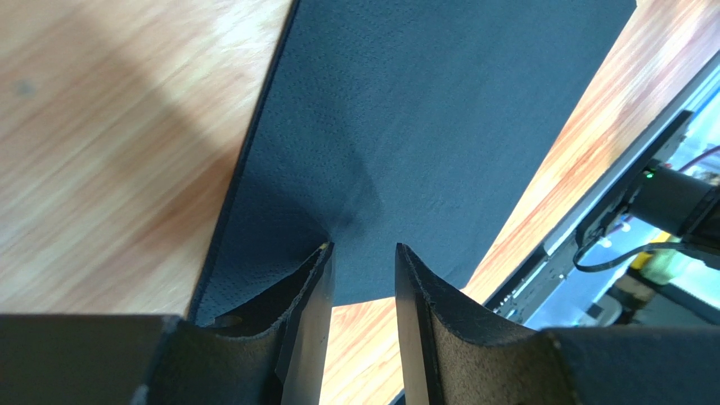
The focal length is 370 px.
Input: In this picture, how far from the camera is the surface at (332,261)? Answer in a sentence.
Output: The camera is 5.2 inches from the surface at (332,261).
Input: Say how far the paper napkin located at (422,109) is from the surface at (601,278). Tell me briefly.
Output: Just about 27.7 inches.
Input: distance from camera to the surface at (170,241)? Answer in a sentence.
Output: That's 4.2 inches.
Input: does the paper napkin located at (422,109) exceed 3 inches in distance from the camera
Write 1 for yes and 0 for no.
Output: 1
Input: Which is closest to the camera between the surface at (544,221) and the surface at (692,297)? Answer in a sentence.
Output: It looks like the surface at (544,221) is nearer.
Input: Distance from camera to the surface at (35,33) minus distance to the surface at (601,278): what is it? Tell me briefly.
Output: Roughly -24.1 inches.
